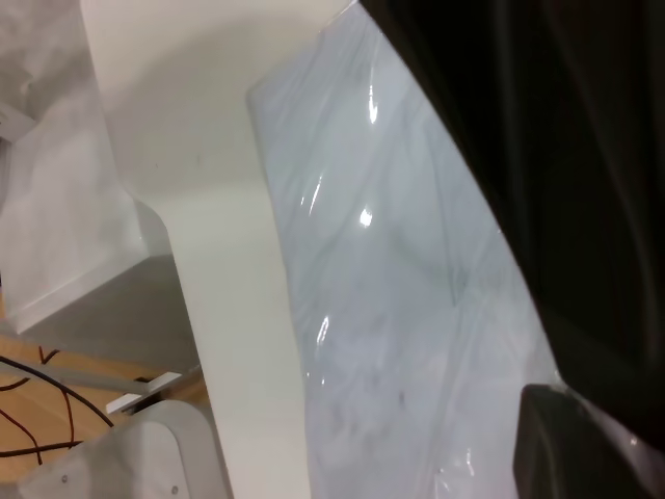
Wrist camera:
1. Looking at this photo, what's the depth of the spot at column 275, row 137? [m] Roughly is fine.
0.36 m
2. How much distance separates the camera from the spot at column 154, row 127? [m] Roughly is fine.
0.41 m
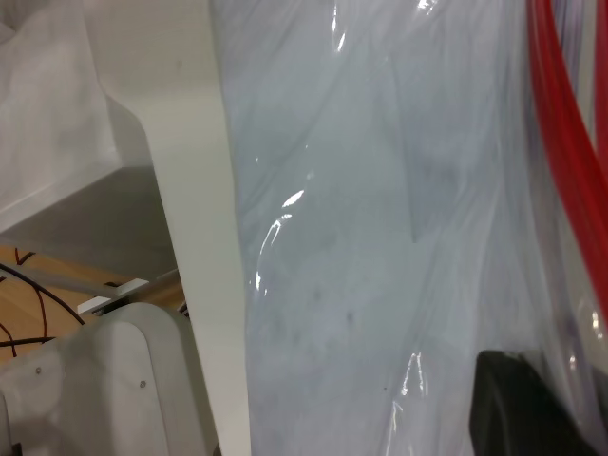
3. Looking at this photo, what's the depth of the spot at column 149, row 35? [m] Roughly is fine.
0.37 m
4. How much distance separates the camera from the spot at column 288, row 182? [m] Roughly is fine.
0.31 m
